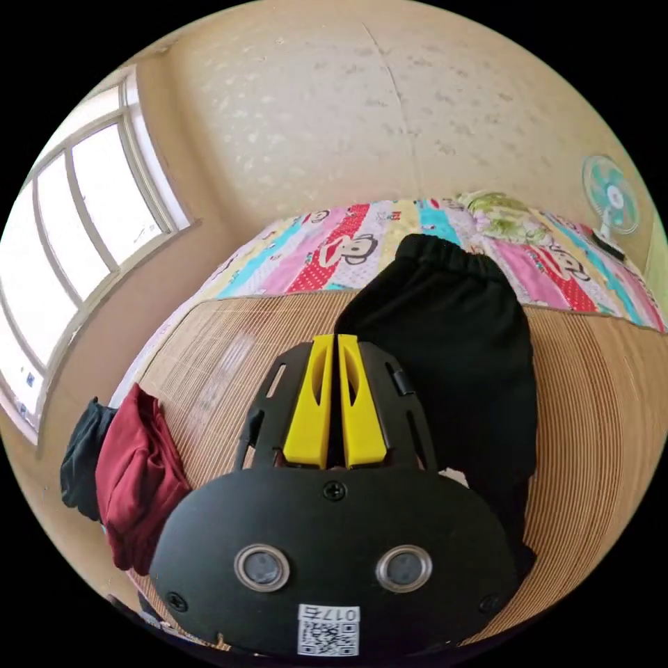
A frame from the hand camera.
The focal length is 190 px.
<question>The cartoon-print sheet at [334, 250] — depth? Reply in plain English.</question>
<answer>Around 50.8 centimeters.</answer>
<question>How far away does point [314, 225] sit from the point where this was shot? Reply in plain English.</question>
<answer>Its depth is about 72.8 centimeters.</answer>
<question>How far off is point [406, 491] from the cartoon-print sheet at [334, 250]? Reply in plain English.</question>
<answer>My estimate is 54.9 centimeters.</answer>
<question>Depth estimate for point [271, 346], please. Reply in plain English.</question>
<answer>33.2 centimeters, roughly.</answer>
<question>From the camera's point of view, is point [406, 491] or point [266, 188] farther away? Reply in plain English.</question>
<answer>Point [266, 188] sits farther back.</answer>
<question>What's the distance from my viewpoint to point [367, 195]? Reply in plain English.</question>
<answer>About 73.7 centimeters.</answer>
